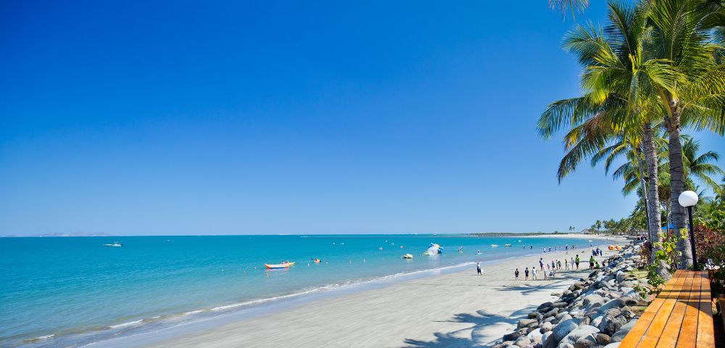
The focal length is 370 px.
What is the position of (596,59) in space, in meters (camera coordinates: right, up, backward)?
(6.48, 3.16, -10.19)

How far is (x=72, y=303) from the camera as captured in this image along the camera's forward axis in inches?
1029

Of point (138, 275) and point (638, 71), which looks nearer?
point (638, 71)

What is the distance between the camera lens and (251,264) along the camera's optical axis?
56719mm

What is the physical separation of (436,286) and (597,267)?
14391 mm

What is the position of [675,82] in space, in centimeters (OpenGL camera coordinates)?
(664, 195, -780)

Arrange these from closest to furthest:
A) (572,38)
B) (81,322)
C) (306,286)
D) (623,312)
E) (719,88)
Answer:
(623,312) → (719,88) → (572,38) → (81,322) → (306,286)

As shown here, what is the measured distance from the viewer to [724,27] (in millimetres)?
8859

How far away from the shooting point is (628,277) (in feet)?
44.2

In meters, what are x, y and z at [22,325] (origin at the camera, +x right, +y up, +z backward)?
(-18.41, -8.21, -19.89)

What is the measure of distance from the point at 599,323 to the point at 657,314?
9.50 ft

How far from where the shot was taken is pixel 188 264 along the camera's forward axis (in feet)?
194

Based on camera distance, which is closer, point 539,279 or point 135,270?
point 539,279

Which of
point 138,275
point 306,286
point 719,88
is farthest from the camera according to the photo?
point 138,275

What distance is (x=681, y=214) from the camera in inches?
352

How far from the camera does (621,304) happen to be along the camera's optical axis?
743 cm

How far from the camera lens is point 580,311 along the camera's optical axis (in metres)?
9.90

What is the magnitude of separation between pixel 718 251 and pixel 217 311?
2245 centimetres

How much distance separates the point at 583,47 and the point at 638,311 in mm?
7749

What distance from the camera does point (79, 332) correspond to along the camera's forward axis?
1786 cm

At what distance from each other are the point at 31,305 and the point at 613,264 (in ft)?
129

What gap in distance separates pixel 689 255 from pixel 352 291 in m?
21.6

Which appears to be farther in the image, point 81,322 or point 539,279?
point 539,279
